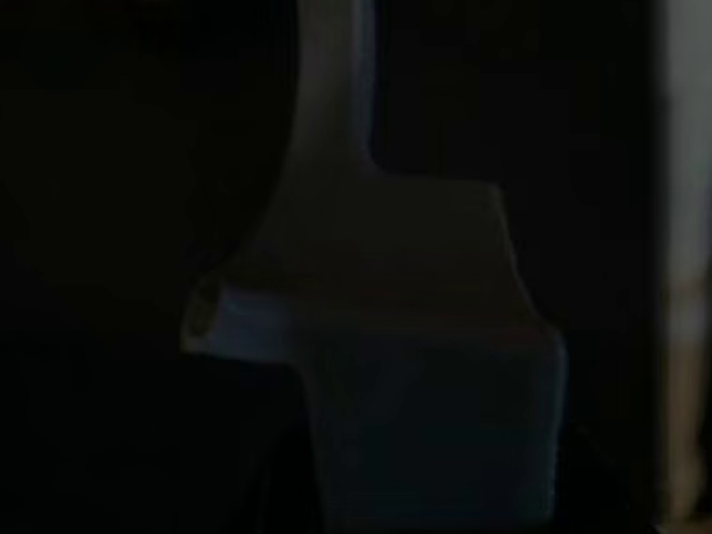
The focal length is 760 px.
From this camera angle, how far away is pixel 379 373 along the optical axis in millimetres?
70

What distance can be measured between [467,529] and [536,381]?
0.017 metres

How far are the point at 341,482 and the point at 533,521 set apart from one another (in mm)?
19

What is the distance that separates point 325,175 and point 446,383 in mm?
31

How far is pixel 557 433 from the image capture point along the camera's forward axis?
0.238ft

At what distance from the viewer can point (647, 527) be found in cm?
7.5

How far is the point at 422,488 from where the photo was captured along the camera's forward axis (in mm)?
73

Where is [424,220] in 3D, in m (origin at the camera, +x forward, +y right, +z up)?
(0.084, 0.008, 0.005)

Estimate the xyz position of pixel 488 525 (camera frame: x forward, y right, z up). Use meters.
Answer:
(0.074, 0.013, -0.026)

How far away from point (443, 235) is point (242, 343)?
0.98 inches

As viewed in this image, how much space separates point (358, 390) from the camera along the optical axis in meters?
0.071

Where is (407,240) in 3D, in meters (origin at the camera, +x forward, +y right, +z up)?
(0.080, 0.005, 0.003)

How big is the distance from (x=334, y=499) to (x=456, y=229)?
0.103 ft

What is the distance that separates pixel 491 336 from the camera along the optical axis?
0.225 feet

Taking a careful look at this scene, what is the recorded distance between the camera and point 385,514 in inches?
2.89

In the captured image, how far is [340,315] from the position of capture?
69mm

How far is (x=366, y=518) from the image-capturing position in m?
0.074
